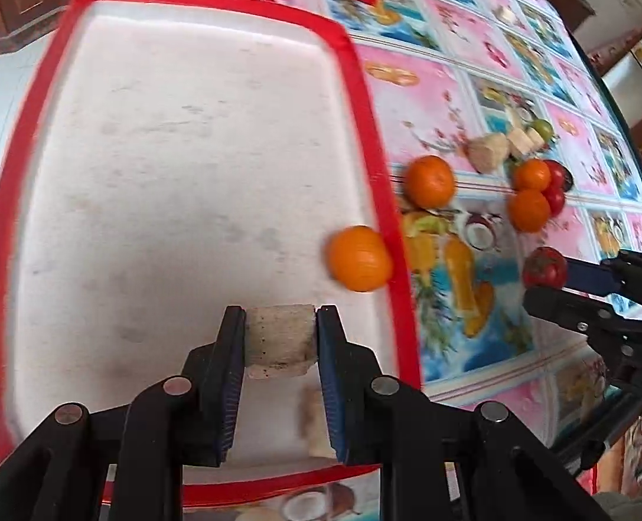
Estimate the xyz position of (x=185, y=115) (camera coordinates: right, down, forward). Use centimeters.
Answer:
(-7.9, -8.5, 19.1)

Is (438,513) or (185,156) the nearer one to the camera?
(438,513)

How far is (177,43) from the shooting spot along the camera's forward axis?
0.20 meters

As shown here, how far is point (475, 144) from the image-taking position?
10.50 inches

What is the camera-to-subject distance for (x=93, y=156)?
16.1cm

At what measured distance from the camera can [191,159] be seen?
185 millimetres

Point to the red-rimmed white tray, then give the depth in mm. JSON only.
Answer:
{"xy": [192, 143], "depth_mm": 189}

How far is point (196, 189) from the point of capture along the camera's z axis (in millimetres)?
182

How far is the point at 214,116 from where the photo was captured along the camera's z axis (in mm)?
199

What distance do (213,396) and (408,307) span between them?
0.13m

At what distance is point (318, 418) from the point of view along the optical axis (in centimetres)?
15.4

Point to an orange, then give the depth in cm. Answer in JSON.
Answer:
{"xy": [360, 259], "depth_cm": 17.9}

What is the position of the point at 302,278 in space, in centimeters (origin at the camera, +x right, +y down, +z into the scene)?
(-1.0, 1.0, 19.4)

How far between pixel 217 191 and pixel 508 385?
234 mm

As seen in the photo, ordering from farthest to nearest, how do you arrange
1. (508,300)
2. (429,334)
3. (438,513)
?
(508,300) > (429,334) > (438,513)

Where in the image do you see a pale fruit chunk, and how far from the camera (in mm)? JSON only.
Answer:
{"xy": [282, 341], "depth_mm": 113}

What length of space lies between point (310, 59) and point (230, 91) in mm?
82

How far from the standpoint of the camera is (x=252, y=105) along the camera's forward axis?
0.21 meters

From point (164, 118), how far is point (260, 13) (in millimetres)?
117

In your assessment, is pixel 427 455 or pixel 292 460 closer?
pixel 427 455
